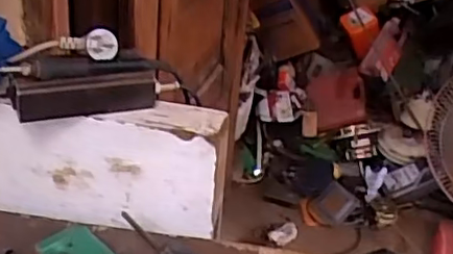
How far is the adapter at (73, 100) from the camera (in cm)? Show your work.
Edge pixels: (11, 101), (155, 90)
Real size ≈ 15.3 cm
Size in the image = sqrt((155 - 11)^2 + (101 - 90)^2) = 144 px
Focal length ≈ 650 px
Depth = focal length * real size / size in the image = 650 * 15.3 / 144 = 69.1 cm
